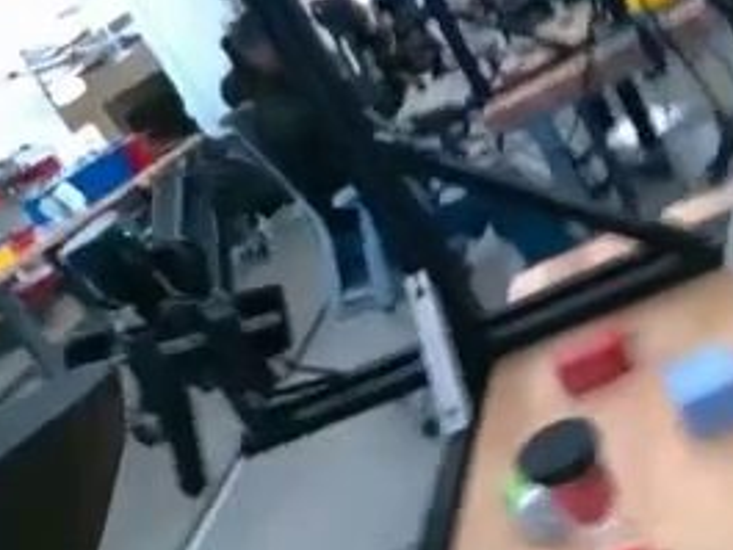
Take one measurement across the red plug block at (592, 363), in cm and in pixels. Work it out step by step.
True span ~ 5.5 cm
Edge pixels: (561, 378), (626, 349)
Span in the image = sqrt((626 - 561)**2 + (378 - 349)**2) = 71 px
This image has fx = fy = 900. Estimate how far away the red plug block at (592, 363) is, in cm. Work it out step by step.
Distance = focal length * true span / span in the image = 900 * 5.5 / 71 = 69.7 cm
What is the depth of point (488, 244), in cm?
247.6
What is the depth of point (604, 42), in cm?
192.8
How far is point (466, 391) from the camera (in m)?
0.795
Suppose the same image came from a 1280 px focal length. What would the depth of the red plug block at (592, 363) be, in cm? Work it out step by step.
Distance = focal length * true span / span in the image = 1280 * 5.5 / 71 = 99.2 cm
